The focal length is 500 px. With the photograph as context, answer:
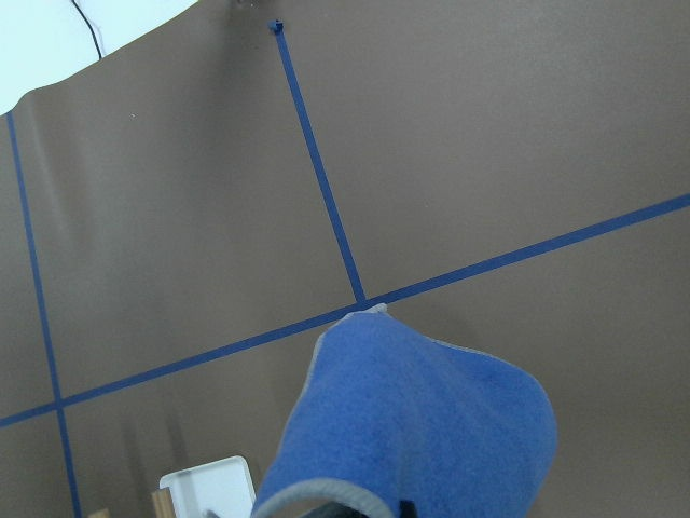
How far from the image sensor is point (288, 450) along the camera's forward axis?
173 mm

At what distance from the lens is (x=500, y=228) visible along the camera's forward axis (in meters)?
0.463

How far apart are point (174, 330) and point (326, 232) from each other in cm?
21.0

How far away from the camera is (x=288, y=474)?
0.161 m

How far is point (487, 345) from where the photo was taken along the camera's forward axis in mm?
456

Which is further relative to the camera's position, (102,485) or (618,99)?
(102,485)

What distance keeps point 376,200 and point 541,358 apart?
0.703 ft

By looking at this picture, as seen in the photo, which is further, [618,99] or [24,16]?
[24,16]

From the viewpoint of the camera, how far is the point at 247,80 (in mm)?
567

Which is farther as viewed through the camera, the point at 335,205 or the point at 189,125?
the point at 189,125

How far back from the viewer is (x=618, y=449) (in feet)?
1.361

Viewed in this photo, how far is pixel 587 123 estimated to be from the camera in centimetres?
44.9

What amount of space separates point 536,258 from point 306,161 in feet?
0.826

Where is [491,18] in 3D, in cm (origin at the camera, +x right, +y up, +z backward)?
(14.1, 23.3, -48.6)

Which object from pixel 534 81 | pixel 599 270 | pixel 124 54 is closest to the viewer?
pixel 599 270

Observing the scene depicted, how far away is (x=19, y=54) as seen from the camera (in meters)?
0.834

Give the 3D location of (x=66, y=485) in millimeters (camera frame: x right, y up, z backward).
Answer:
(-332, -270, -589)

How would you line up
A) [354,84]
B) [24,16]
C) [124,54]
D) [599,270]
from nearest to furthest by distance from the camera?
[599,270], [354,84], [124,54], [24,16]

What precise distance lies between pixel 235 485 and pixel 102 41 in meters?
0.681

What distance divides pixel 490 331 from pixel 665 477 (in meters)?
0.177

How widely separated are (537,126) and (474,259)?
136 millimetres

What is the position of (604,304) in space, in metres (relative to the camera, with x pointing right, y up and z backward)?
(0.222, -0.041, -0.429)

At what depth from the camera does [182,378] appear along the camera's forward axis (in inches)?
21.81
